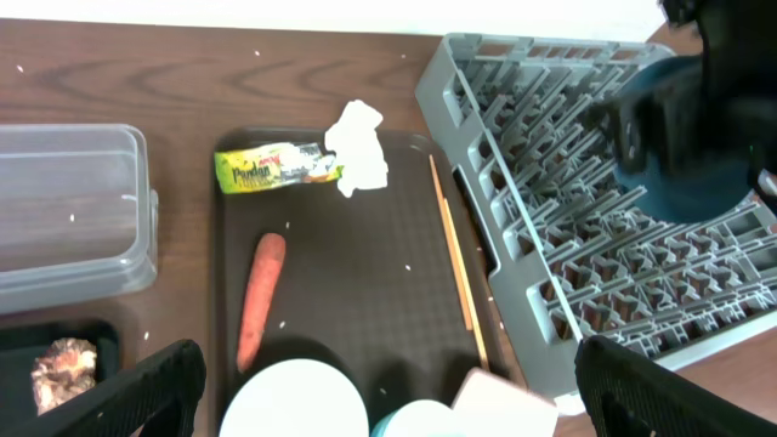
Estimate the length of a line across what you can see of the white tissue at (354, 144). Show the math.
True size: about 11.7 cm
Edge pixels: (350, 102), (360, 189)
Apparent size = sqrt((360 - 350)^2 + (189 - 102)^2) = 88 px
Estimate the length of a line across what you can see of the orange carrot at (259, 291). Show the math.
True size: about 13.4 cm
Edge pixels: (240, 371), (274, 235)
Apparent size = sqrt((274 - 240)^2 + (371 - 235)^2) = 140 px
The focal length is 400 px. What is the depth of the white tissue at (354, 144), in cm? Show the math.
Depth = focal length * true size / apparent size = 400 * 11.7 / 88 = 53.2 cm
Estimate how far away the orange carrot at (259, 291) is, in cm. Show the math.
Depth = focal length * true size / apparent size = 400 * 13.4 / 140 = 38.3 cm
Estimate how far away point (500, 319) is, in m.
0.480
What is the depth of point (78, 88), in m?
0.448
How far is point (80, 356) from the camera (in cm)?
32.2
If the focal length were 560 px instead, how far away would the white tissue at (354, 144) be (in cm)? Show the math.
Depth = focal length * true size / apparent size = 560 * 11.7 / 88 = 74.5 cm
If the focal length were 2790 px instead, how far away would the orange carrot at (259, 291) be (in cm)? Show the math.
Depth = focal length * true size / apparent size = 2790 * 13.4 / 140 = 267.0 cm
